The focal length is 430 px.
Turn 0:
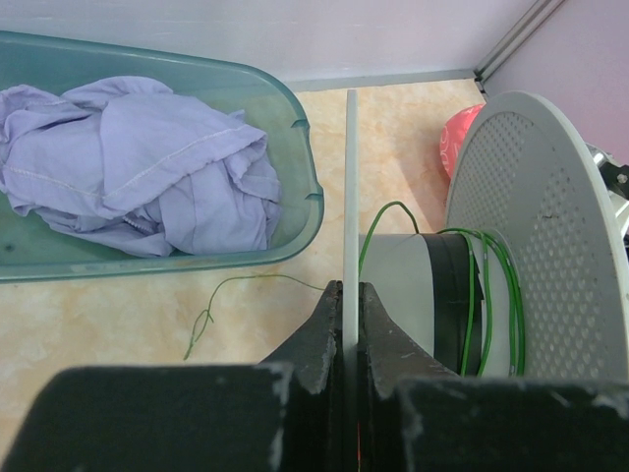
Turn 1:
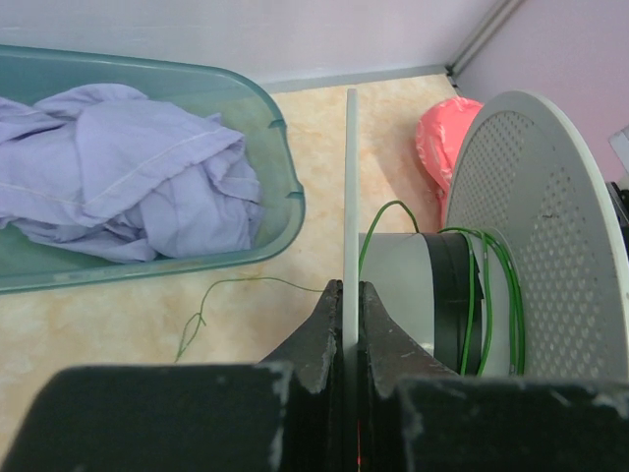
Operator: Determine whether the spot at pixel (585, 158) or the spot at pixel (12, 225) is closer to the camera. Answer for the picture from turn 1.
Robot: the spot at pixel (585, 158)
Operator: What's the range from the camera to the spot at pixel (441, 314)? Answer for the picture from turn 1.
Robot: 14.6 cm
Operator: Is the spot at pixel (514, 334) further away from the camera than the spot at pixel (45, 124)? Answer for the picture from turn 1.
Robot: no
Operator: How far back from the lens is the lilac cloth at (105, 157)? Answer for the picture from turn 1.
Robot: 41.4 cm
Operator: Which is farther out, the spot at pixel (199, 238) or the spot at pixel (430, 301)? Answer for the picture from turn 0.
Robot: the spot at pixel (199, 238)
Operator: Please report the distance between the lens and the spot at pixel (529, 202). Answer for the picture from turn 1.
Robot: 13.6 cm
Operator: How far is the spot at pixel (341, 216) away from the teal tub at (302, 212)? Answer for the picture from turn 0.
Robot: 10.5 cm
